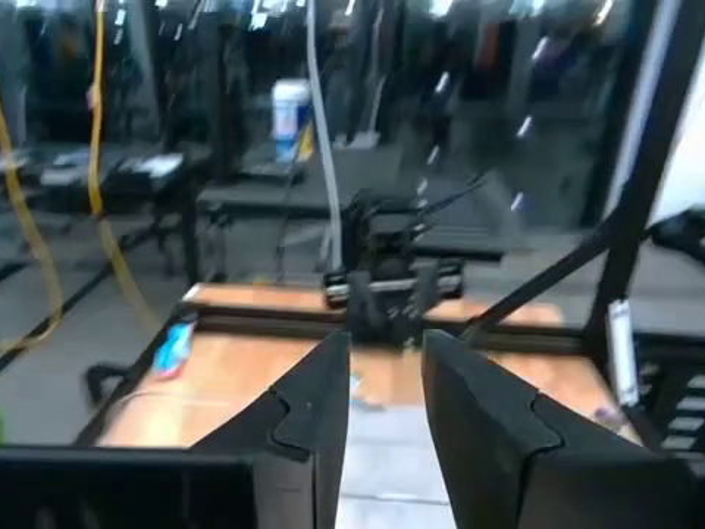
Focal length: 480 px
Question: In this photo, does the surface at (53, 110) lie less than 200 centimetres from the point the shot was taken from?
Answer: no

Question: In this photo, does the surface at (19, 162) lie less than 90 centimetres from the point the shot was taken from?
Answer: no

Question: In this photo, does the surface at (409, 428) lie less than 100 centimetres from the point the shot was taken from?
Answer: yes

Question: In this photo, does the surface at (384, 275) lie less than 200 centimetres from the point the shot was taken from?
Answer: yes

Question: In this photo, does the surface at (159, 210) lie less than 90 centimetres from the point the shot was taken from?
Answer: no

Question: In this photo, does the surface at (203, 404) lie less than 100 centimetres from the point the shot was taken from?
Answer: yes

